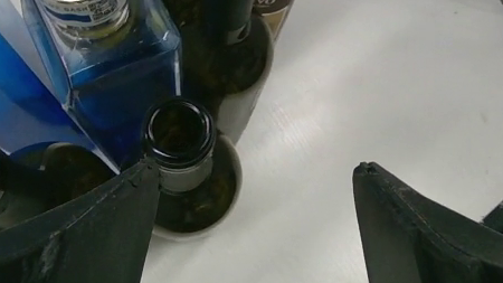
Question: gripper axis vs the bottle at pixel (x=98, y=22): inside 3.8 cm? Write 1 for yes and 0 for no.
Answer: 0

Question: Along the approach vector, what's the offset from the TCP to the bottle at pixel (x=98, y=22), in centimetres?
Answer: Around 5.7 cm.

